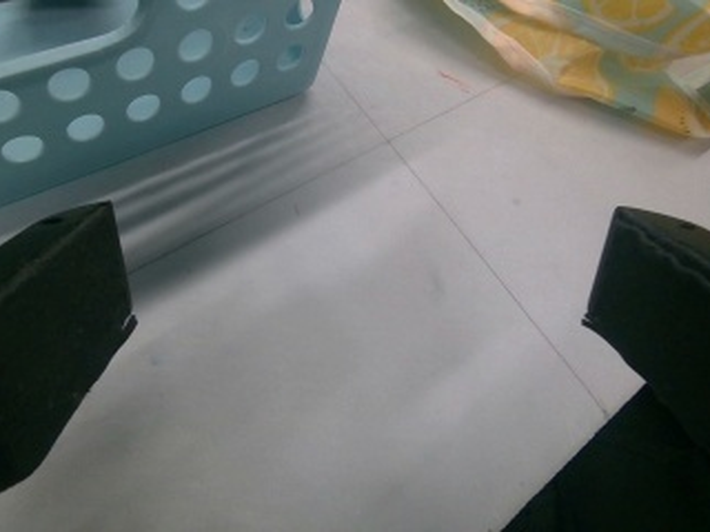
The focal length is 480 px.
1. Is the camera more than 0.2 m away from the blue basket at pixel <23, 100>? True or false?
False.
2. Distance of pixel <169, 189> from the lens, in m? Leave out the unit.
0.135
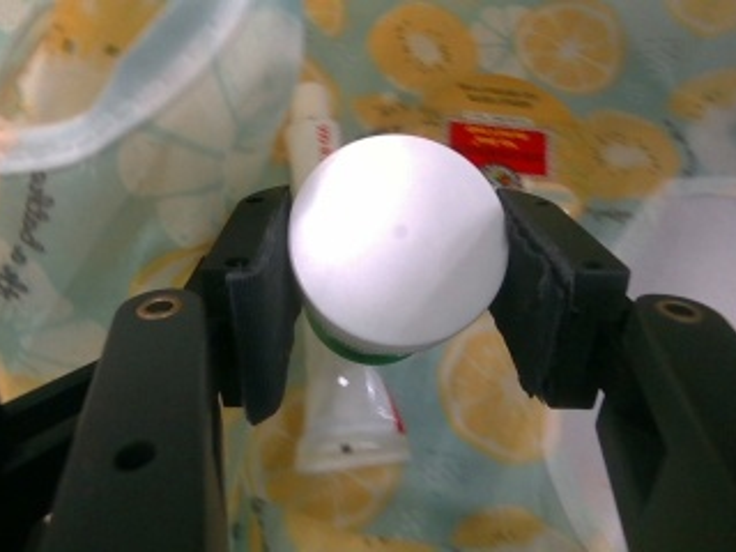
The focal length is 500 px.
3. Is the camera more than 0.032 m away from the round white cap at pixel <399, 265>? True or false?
True.
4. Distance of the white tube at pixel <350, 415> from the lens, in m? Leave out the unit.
0.156
